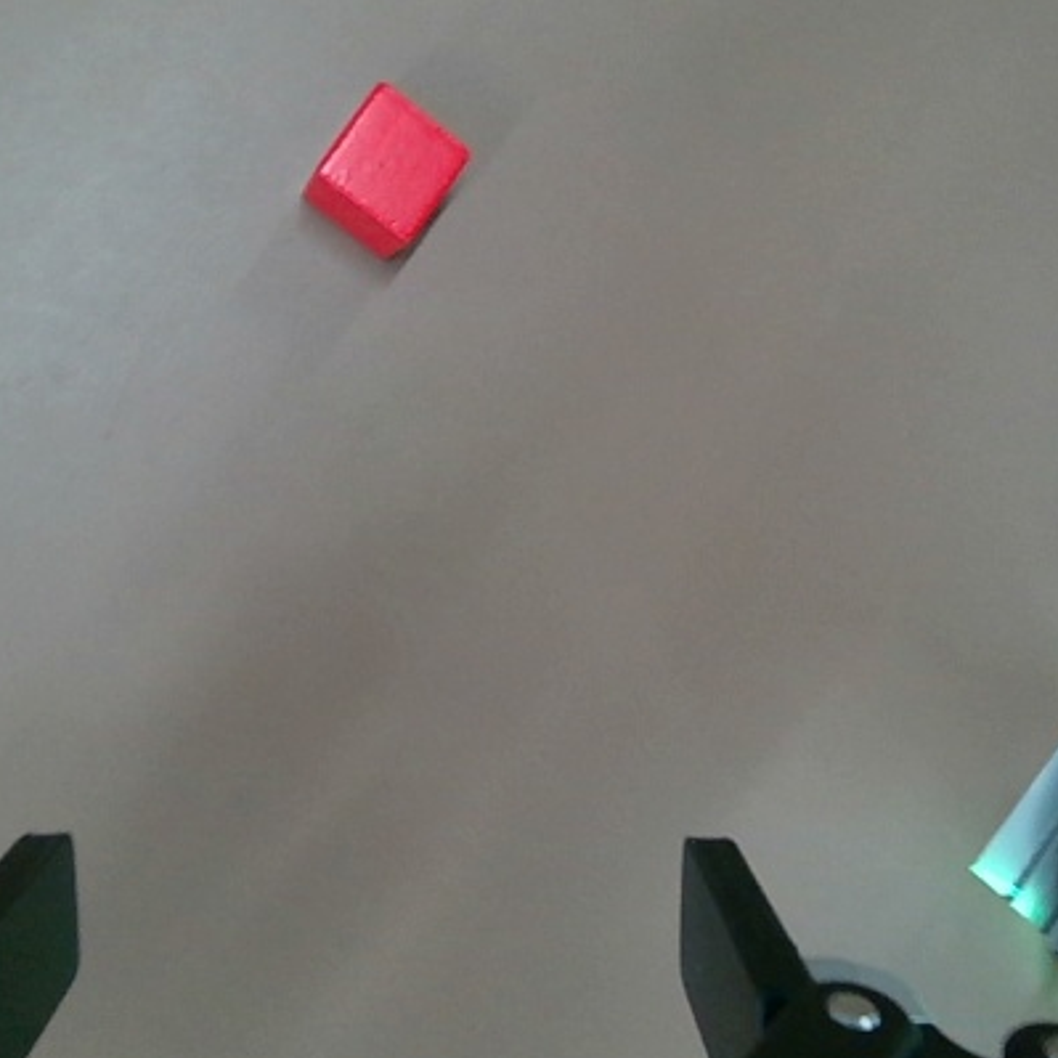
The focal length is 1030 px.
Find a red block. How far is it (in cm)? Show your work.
Pixel: (393, 163)
Endpoints: (345, 230), (430, 118)
Span in the image = √((430 − 345)² + (230 − 118)²) = 141 px
True span ≈ 5.9 cm
Depth = focal length × true span ÷ span in the image = 1030 × 5.9 ÷ 141 = 43.1 cm
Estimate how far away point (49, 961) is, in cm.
14.1
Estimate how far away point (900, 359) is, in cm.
55.6
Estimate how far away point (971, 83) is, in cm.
56.1
